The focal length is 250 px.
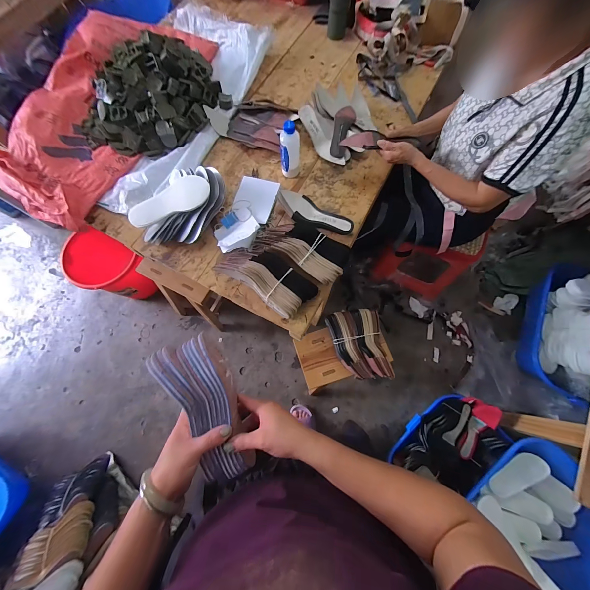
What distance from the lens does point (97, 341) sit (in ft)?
4.59

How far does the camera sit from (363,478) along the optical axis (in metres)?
0.33

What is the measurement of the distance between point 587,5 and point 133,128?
1.16 meters

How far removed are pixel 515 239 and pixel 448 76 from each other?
967 millimetres

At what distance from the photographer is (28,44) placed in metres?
1.60

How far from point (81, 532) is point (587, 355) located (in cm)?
206.8

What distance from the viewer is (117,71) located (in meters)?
0.85

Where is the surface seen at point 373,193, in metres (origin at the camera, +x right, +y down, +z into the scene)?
(0.258, -0.335, 0.830)

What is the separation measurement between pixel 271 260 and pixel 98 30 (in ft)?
4.03

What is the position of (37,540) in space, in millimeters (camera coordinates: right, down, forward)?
(-1008, 960, 985)

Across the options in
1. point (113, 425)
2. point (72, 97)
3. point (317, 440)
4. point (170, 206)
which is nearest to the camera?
point (317, 440)

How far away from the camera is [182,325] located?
1.43 m

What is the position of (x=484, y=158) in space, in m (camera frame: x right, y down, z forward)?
(0.493, -0.356, 0.657)

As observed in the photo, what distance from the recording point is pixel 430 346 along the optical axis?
1.35 meters

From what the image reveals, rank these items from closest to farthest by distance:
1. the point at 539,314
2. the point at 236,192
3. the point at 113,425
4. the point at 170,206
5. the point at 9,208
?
the point at 170,206, the point at 236,192, the point at 539,314, the point at 113,425, the point at 9,208

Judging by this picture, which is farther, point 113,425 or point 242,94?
point 113,425

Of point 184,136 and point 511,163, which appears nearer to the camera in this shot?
point 511,163

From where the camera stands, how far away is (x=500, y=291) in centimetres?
142.5

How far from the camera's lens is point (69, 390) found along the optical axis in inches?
53.10

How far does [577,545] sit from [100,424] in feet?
6.80

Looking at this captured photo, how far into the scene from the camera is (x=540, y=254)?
4.289 feet

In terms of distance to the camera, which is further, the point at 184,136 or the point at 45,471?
the point at 45,471

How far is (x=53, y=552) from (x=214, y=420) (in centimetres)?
122.4
